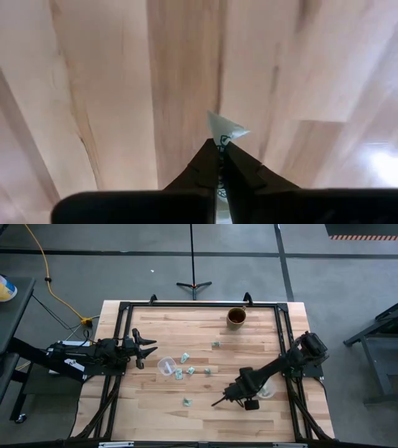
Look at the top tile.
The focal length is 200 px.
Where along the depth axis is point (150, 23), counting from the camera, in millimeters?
About 102 millimeters
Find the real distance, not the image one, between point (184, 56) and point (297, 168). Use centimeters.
About 11.7 centimeters
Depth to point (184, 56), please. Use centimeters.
About 11.0 centimeters
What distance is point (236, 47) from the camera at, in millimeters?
About 108 millimeters
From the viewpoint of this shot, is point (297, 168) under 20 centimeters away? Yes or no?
Yes
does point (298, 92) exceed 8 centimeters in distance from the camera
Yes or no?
Yes
